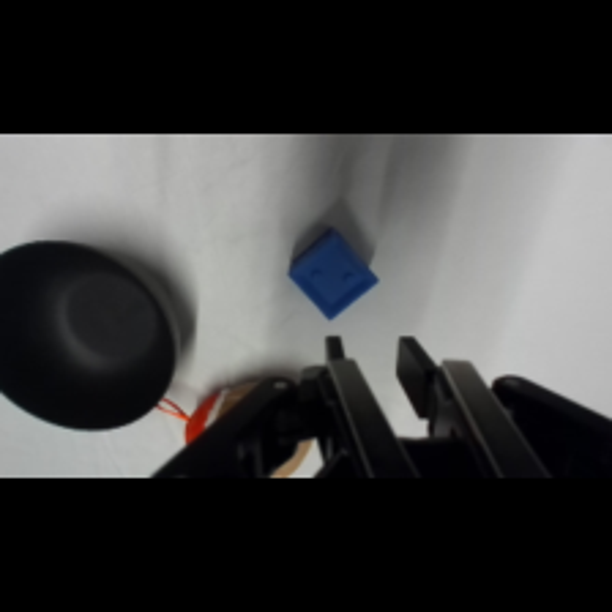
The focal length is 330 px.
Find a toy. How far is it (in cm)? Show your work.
Position in the image: (329, 271)
Edges: (310, 250), (354, 299)
Span in the image = √((354 − 310)² + (299 − 250)²) = 66 px
Real span ≈ 5.5 cm
Depth = focal length × real span / span in the image = 330 × 5.5 / 66 = 27.5 cm
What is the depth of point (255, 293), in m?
0.333
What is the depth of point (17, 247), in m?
0.254
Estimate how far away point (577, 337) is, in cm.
35.1
